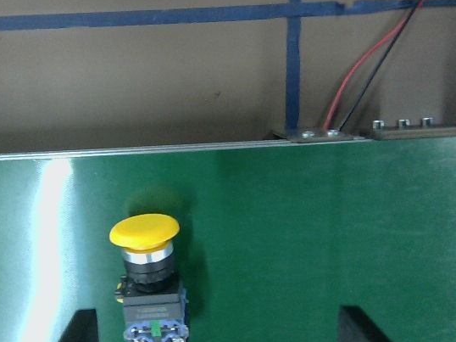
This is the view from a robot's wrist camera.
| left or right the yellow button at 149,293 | left |
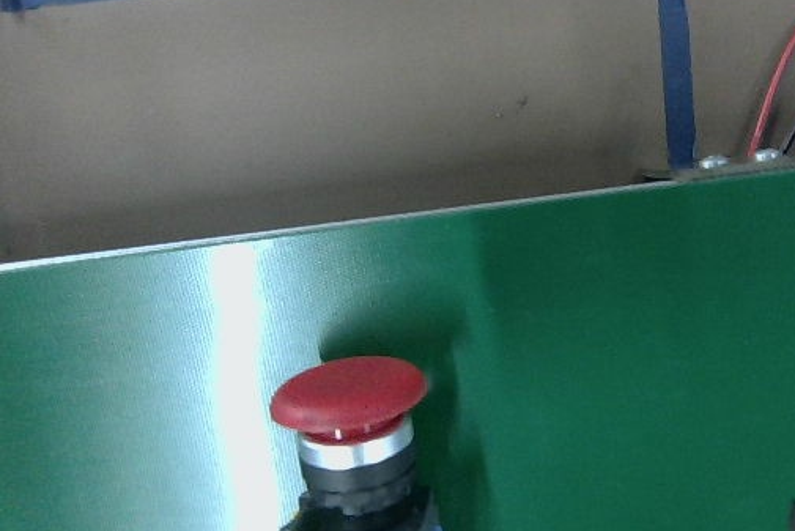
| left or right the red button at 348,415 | left |
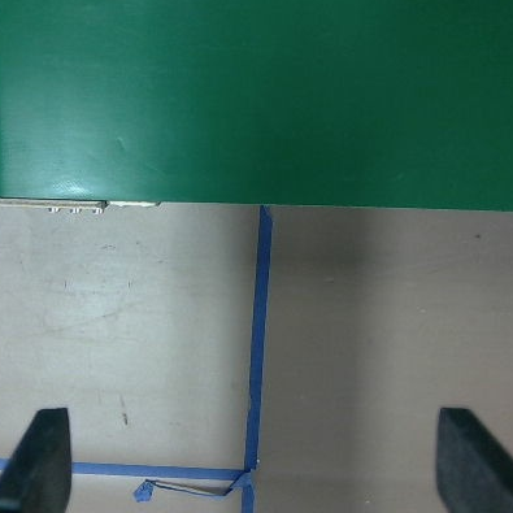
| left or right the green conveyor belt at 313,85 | right |
